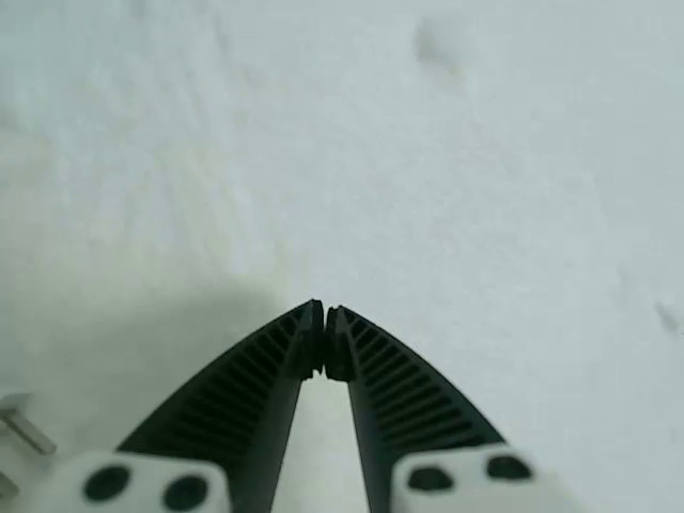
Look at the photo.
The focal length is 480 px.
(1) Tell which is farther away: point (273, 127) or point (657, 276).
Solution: point (657, 276)
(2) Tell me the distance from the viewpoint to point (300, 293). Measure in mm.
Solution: 149
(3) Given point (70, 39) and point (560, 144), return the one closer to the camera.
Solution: point (70, 39)
